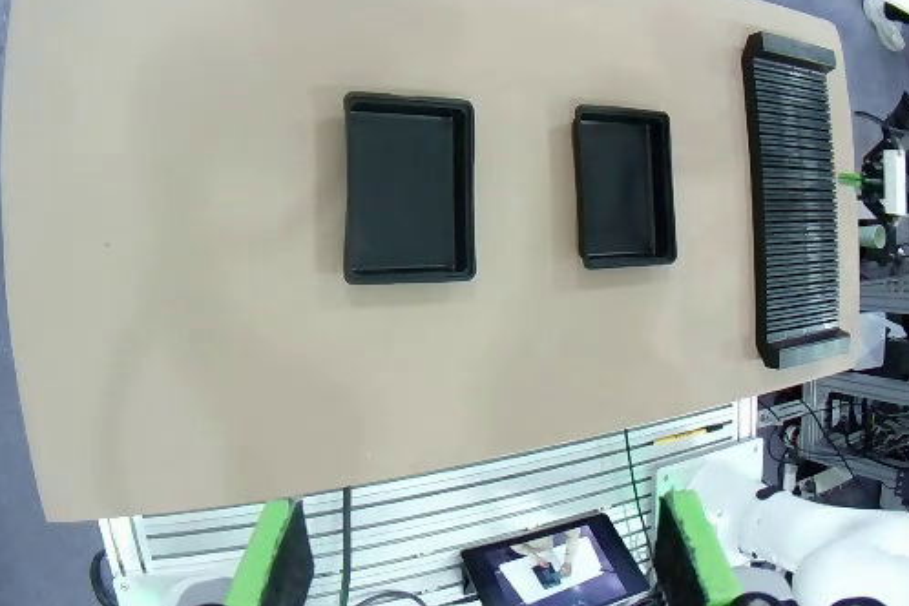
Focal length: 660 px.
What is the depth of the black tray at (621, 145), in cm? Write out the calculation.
Real size ≈ 19.0 cm
Edges: (620, 108), (628, 264)
Size in the image = √((628 − 620)² + (264 − 108)²) = 156 px
Depth = focal length × real size ÷ size in the image = 660 × 19.0 ÷ 156 = 80.4 cm
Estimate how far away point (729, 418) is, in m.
1.073
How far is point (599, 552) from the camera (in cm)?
92.0
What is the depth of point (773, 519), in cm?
88.3
